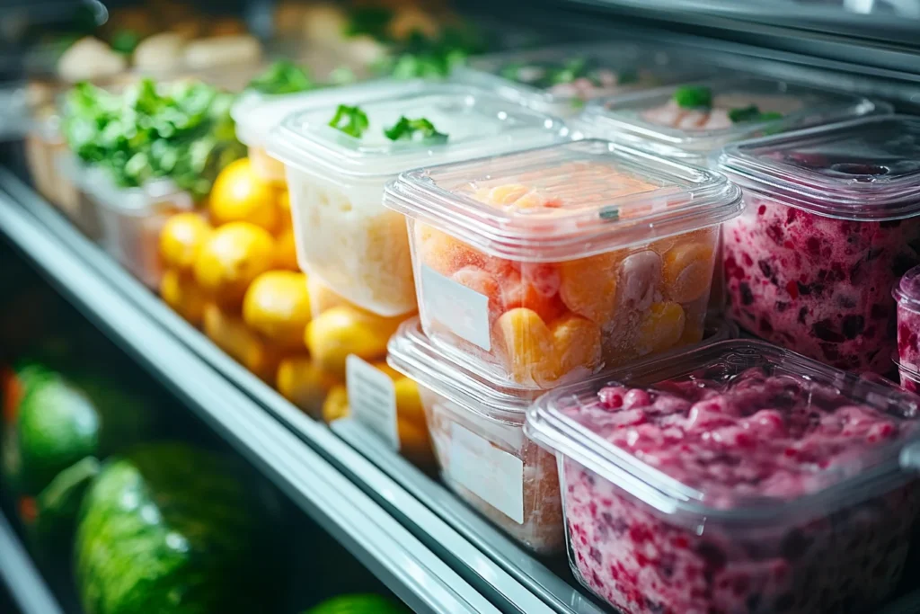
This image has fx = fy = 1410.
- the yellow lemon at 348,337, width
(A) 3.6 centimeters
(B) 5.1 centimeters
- (B)
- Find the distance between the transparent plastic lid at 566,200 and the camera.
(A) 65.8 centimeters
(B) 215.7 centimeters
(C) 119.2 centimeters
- (A)
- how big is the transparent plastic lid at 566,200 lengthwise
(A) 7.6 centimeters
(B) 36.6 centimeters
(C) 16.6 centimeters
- (C)
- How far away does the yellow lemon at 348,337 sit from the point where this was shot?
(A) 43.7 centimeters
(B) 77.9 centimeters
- (B)
